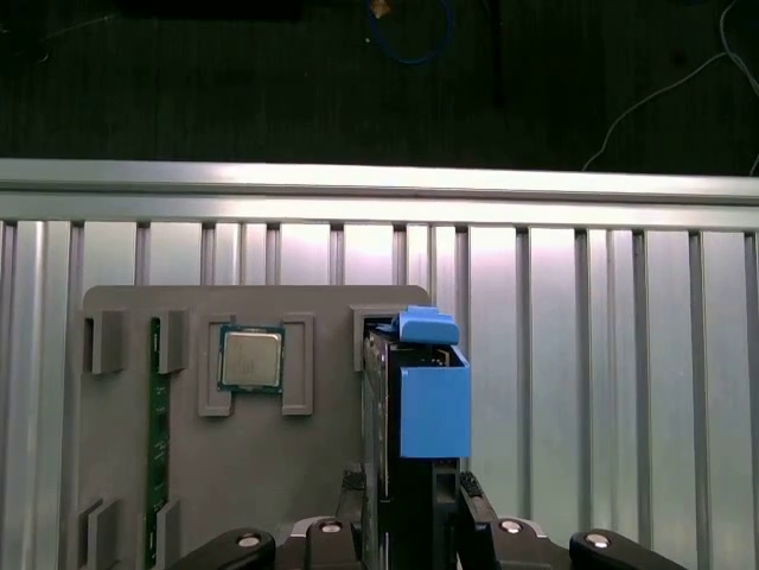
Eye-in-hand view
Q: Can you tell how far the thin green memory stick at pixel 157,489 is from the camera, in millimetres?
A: roughly 255 mm
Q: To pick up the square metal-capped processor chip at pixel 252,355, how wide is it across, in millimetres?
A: roughly 35 mm
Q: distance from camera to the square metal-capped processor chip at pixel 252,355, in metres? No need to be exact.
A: roughly 0.27 m
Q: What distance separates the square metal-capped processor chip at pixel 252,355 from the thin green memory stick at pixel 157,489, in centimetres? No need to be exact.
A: roughly 9 cm
